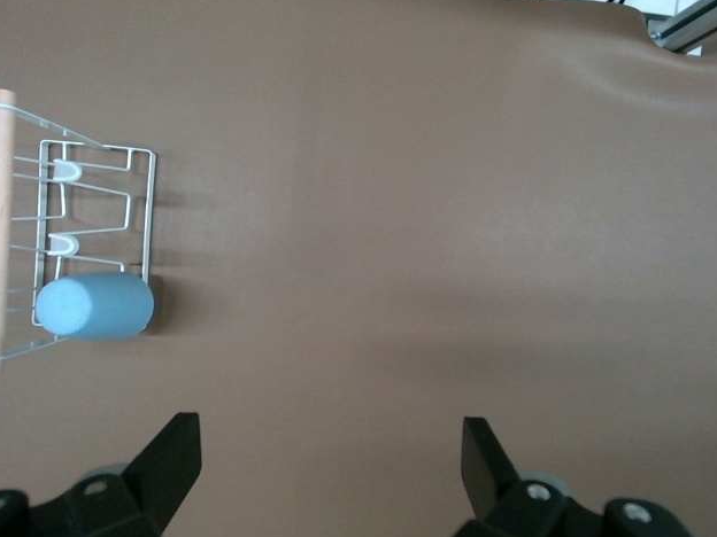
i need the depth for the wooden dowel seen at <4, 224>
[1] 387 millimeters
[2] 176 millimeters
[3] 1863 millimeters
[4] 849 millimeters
[1]
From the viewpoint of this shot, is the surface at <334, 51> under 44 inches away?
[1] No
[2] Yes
[2]
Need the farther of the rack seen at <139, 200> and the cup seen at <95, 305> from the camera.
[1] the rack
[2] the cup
[1]
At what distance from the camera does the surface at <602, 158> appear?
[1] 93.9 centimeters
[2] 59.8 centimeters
[2]
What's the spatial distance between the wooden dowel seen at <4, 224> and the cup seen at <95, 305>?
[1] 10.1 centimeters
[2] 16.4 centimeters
[1]
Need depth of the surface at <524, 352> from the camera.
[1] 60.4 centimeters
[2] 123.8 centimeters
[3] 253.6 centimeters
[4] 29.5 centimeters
[1]
